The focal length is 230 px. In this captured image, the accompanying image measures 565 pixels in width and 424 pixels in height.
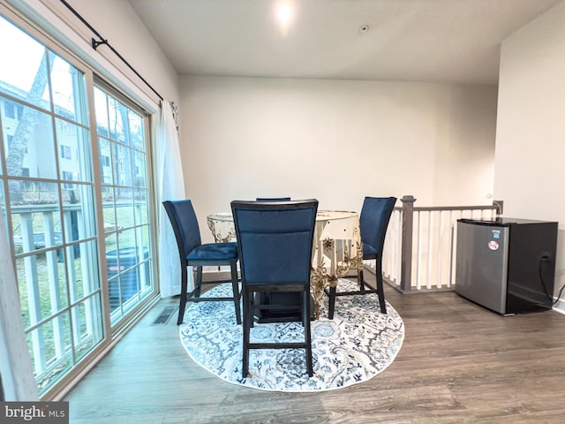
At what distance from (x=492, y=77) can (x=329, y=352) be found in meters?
4.20

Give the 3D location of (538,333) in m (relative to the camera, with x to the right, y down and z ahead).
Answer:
(1.97, 0.94, 1.78)

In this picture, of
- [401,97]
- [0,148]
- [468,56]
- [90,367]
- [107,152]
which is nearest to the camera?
[0,148]

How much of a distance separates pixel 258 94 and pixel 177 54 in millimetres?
1046

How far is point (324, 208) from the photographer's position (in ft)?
11.3

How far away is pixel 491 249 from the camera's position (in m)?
2.11

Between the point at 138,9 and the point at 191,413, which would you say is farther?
the point at 138,9

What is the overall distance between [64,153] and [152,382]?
4.81 ft

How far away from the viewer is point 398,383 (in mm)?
1316

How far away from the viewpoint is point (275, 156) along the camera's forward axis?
3.32 metres

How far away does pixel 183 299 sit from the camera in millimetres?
1940

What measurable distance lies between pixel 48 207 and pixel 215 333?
1372 mm

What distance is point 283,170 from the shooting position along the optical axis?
3342 millimetres

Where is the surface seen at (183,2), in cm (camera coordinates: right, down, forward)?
(-83, -175, 192)

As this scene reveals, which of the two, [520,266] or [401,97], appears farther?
[401,97]

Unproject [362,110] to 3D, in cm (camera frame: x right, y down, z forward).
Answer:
(117, -148, 337)

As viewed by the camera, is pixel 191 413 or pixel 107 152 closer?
pixel 191 413

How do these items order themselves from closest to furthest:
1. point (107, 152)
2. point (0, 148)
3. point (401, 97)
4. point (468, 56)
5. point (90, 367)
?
1. point (0, 148)
2. point (90, 367)
3. point (107, 152)
4. point (468, 56)
5. point (401, 97)

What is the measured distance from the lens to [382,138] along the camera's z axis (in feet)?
11.3

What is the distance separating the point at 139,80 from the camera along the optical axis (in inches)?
79.0

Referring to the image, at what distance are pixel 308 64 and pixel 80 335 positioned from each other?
3.41 meters

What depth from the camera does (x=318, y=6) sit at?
196 cm

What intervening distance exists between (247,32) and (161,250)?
7.69 ft
